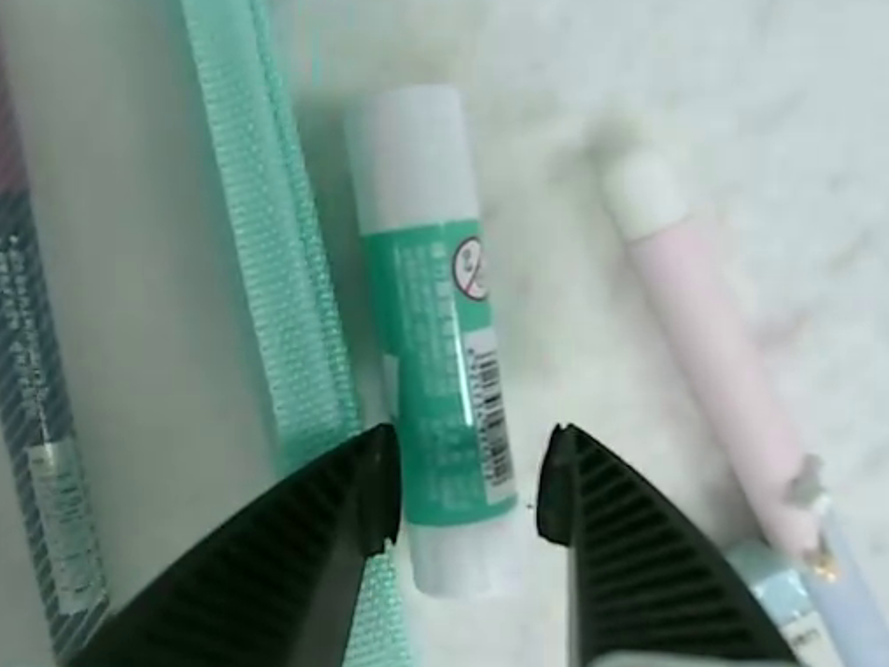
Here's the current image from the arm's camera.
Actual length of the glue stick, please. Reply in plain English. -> Best guess, 9.0 centimeters.
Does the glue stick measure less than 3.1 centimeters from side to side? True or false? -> True
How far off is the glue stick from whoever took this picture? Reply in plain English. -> That's 13.8 centimeters.
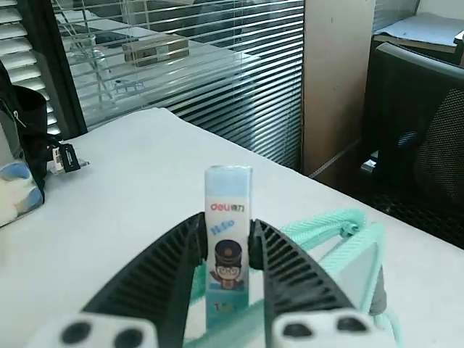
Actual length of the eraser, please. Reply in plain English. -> Best guess, 6.3 centimeters.
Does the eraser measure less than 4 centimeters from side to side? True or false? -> True
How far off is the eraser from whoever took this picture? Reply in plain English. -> That's 13.3 centimeters.
